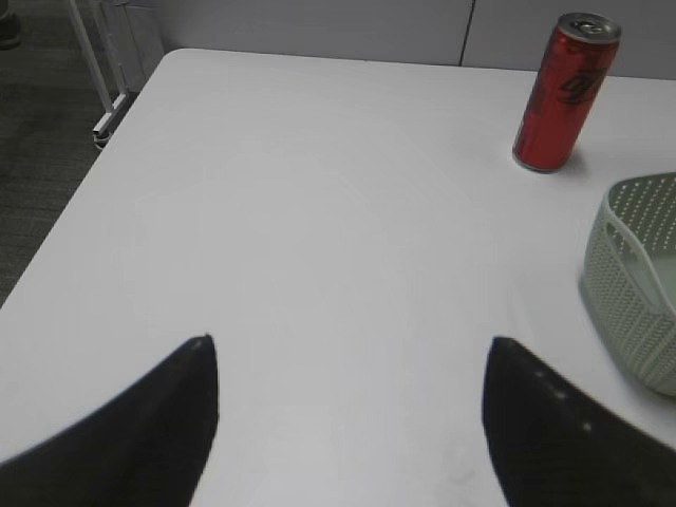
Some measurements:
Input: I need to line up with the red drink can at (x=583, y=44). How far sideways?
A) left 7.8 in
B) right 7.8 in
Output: B) right 7.8 in
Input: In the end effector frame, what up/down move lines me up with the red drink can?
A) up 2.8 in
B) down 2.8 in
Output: A) up 2.8 in
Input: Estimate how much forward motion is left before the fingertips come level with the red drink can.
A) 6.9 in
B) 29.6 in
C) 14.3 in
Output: C) 14.3 in
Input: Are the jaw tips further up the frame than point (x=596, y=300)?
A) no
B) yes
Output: A) no
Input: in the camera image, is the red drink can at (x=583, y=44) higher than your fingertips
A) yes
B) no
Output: A) yes
